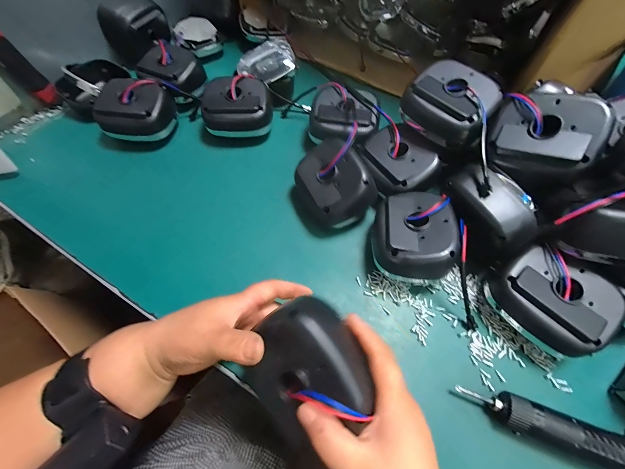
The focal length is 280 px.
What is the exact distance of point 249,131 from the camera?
464 millimetres

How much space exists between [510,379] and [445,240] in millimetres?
173

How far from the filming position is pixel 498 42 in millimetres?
491

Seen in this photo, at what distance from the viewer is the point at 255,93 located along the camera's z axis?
0.462m

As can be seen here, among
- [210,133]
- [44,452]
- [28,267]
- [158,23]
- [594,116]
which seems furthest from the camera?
[28,267]

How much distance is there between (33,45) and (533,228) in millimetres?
1030

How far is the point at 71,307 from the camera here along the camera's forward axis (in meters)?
0.798

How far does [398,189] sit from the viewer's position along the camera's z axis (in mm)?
381

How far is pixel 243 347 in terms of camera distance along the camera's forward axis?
0.209 meters

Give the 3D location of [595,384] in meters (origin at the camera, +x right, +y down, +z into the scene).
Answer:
(0.322, 0.170, 0.317)

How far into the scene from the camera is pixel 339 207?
359mm

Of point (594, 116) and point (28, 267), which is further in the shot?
point (28, 267)

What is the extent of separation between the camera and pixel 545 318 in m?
0.294

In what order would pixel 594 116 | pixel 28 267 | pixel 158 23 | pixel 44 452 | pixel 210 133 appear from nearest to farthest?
pixel 44 452, pixel 594 116, pixel 210 133, pixel 158 23, pixel 28 267

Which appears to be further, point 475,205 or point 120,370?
point 475,205

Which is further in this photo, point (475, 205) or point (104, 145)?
point (104, 145)

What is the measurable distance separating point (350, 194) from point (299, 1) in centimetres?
60.2

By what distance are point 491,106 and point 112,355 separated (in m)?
0.490

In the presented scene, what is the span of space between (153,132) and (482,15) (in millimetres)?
627

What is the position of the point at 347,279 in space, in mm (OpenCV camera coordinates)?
(47, 60, 374)

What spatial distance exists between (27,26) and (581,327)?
3.427 feet

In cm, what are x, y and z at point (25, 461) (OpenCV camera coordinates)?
(-22.0, 17.5, 21.4)

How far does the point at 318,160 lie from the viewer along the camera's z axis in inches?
15.36
